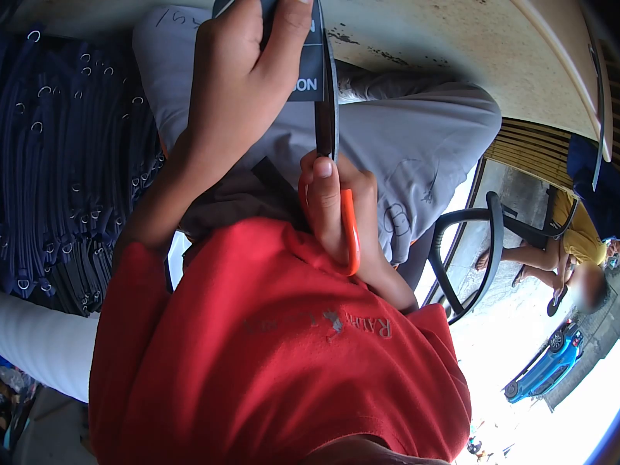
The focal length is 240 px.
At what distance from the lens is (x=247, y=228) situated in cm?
22.0

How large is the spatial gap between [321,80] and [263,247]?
0.545 ft

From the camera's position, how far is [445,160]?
310 mm

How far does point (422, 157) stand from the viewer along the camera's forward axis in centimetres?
31.2

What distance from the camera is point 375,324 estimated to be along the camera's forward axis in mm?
232

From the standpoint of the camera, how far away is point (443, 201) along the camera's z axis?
1.093 ft

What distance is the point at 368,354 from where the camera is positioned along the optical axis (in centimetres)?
19.3

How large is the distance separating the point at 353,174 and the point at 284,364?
0.161 metres

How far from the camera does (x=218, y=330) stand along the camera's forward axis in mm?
158

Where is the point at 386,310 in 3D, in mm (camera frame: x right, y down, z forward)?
(88, 88, 253)

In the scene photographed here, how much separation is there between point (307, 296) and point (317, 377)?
0.086 m

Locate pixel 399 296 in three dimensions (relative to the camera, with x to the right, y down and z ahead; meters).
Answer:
(0.123, 0.087, 0.302)

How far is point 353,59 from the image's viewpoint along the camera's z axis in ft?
1.701

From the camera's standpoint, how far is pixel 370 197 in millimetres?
195

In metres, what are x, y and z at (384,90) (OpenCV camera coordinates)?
(0.198, -0.367, 0.515)
